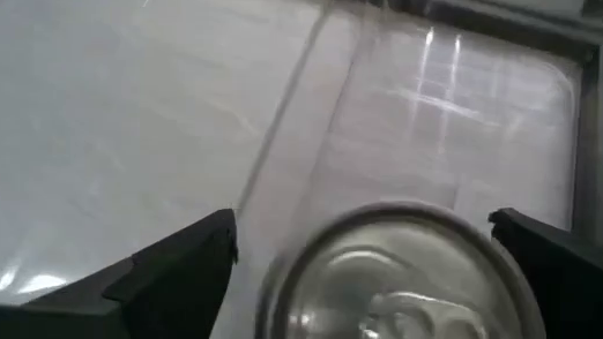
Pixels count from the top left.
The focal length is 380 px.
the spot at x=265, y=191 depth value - 0.220 metres
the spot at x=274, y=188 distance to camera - 0.221 metres
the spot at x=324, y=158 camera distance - 0.226 metres
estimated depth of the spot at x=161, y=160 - 0.228 metres
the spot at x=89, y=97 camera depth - 0.244 metres
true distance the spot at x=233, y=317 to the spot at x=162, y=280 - 0.137 metres
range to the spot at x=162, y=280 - 0.071 metres
